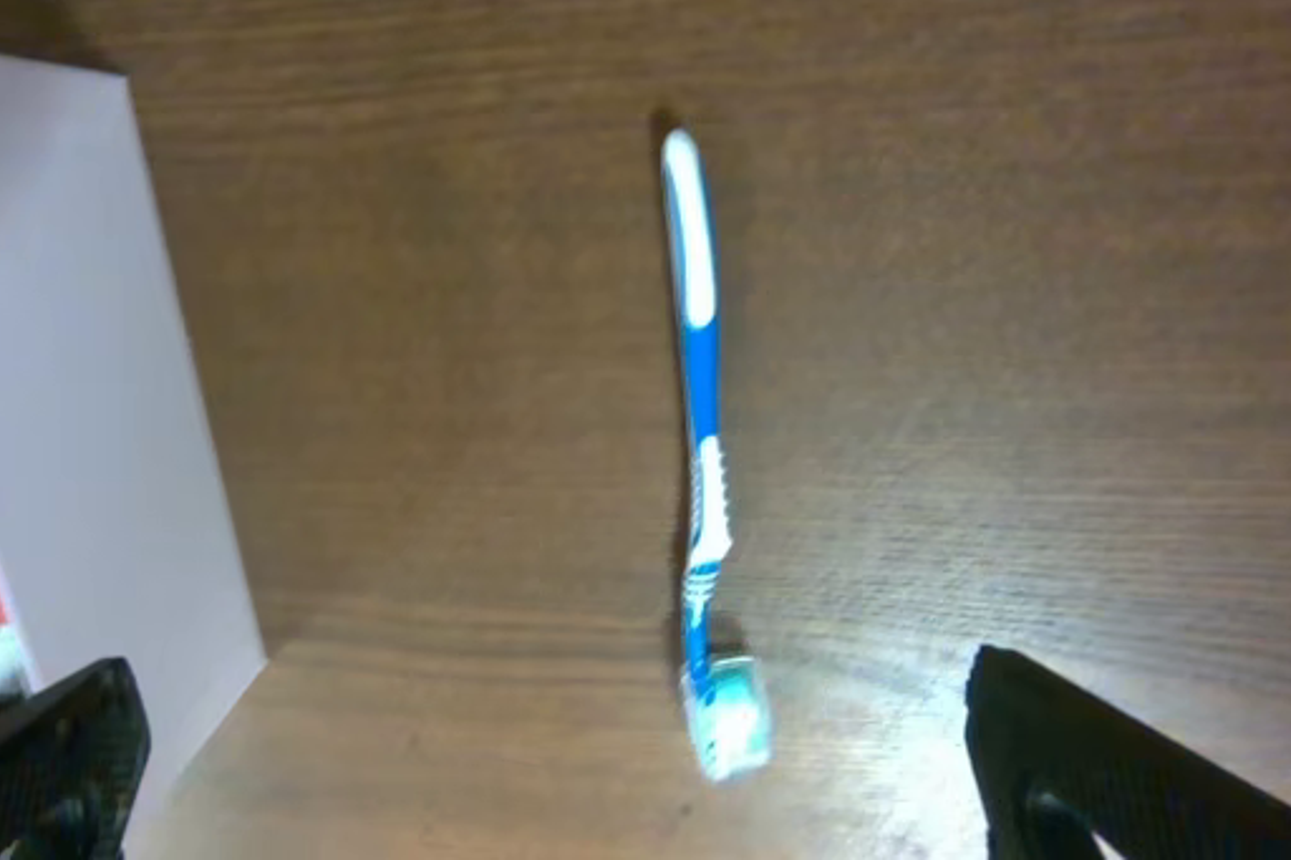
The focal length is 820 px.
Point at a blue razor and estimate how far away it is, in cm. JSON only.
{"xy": [722, 684], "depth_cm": 24.6}
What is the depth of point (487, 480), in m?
0.251
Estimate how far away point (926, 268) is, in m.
0.217
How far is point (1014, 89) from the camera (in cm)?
20.2
